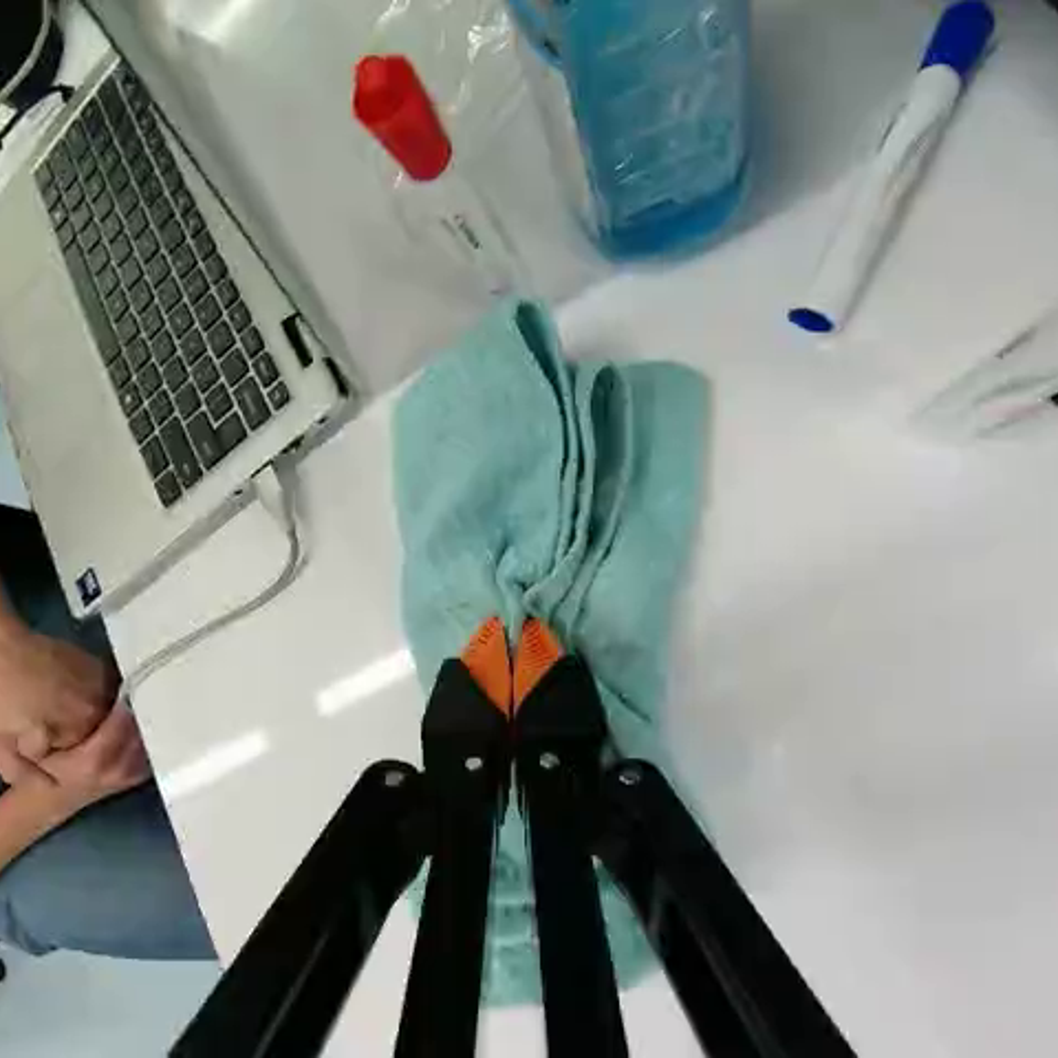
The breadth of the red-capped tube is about 1.9 cm.
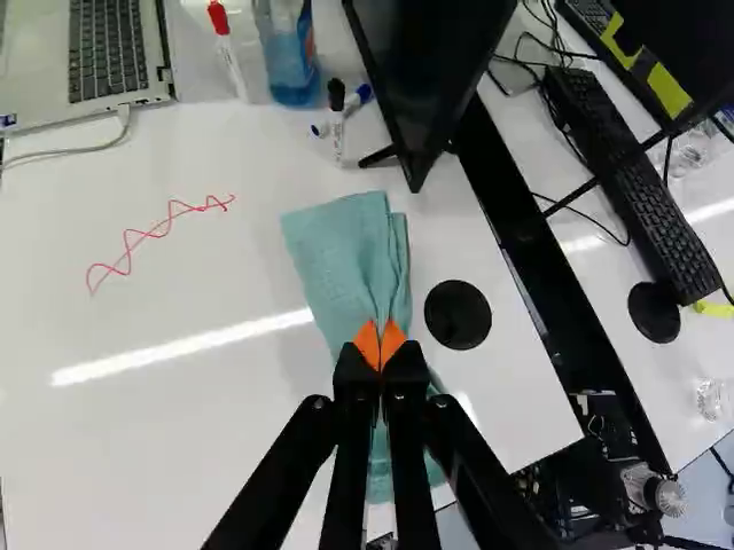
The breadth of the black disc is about 8.8 cm.
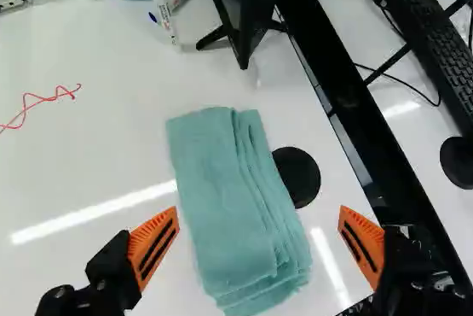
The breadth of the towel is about 13.5 cm.
